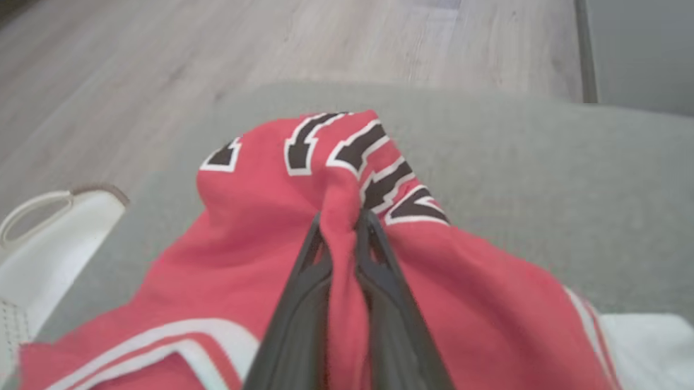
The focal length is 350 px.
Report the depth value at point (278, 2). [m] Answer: Its depth is about 1.162 m.
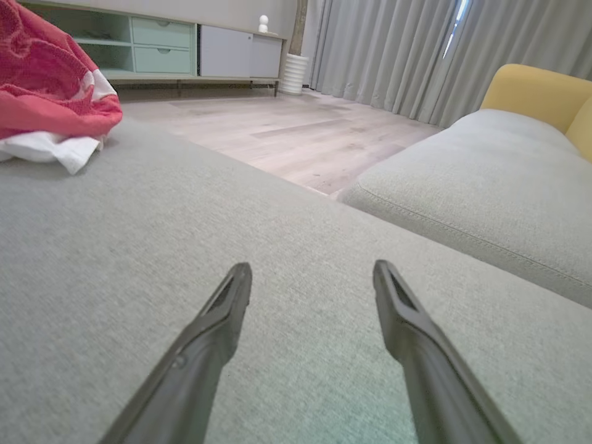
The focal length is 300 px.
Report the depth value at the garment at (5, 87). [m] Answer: Its depth is about 0.271 m.
